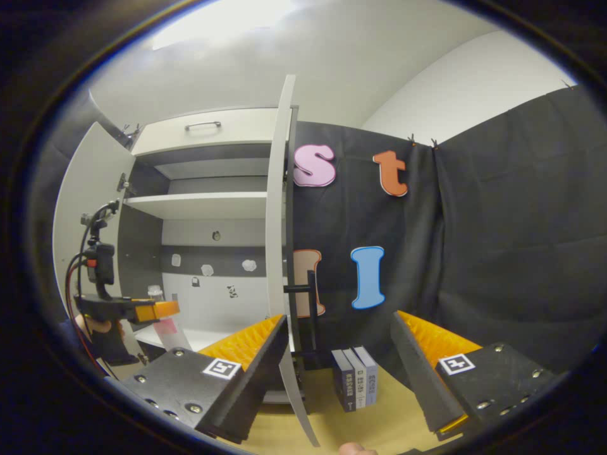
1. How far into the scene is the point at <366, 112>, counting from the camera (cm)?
167.7 cm
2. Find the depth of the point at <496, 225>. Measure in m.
0.553 m
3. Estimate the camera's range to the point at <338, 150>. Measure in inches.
34.1 in
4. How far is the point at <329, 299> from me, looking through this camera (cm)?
76.4 cm
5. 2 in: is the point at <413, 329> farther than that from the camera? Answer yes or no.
Yes
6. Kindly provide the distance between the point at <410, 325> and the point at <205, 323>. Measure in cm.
79.3 cm
